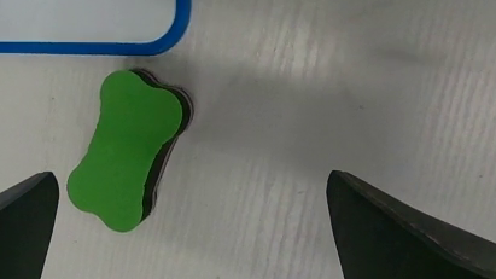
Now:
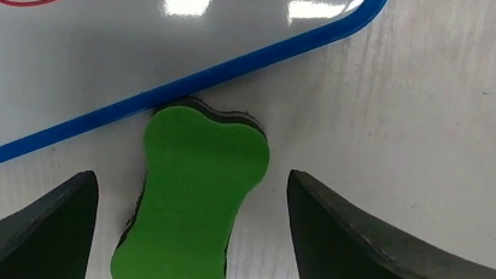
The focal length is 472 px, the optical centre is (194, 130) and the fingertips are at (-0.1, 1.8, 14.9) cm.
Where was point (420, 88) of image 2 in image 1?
[312, 95]
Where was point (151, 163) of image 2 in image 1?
[102, 110]
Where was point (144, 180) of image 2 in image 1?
[97, 122]
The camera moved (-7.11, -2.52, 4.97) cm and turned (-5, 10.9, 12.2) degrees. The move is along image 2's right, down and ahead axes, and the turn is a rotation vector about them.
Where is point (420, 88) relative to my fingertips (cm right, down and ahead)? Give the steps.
Match in image 1: (312, 95)
Lens distortion: small
With the camera's turn undone = (312, 95) rotated by (5, -10.9, -12.2) degrees = (207, 40)
Parallax in x = 207 - 420 = -213 px
Pixels from centre = 207 - 194 = 13 px
Depth = (focal length * move right - pixels from centre * move ahead) / parallax = (472 * (-7.11) - 13 * 4.97) / (-213) = (-3355.92 - 64.61) / (-213) = -3420.53 / (-213) = 16.1 cm
Right of the camera = (x - centre x) * depth / focal length = (420 - 194) * 16.1 / 472 = 7.7 cm
Down from the camera = (y - centre y) * depth / focal length = (88 - 130) * 16.1 / 472 = -1.4 cm
Offset = (right, down, depth) - fingertips = (7.7, -1.4, 16.1) - (-0.1, 1.8, 14.9) = (7.8, -3.2, 1.2) cm
Would the fingertips close on that exact spot? no
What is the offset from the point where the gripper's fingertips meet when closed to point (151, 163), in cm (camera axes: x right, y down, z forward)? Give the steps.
Match in image 1: (102, 110)
Lens distortion: small
With the camera's turn undone = (102, 110) rotated by (5, -10.9, -12.2) degrees = (-3, 98)
Parallax in x = -3 - 151 = -154 px
Pixels from centre = -3 - 194 = -197 px
Depth = (focal length * move right - pixels from centre * move ahead) / parallax = (472 * (-7.11) - (-197) * 4.97) / (-154) = (-3355.92 - (-979.09)) / (-154) = -2376.83 / (-154) = 15.4 cm
Right of the camera = (x - centre x) * depth / focal length = (151 - 194) * 15.4 / 472 = -1.4 cm
Down from the camera = (y - centre y) * depth / focal length = (163 - 130) * 15.4 / 472 = 1.1 cm
Offset = (right, down, depth) - fingertips = (-1.4, 1.1, 15.4) - (-0.1, 1.8, 14.9) = (-1.3, -0.7, 0.5) cm
Would the fingertips close on that exact spot? maybe
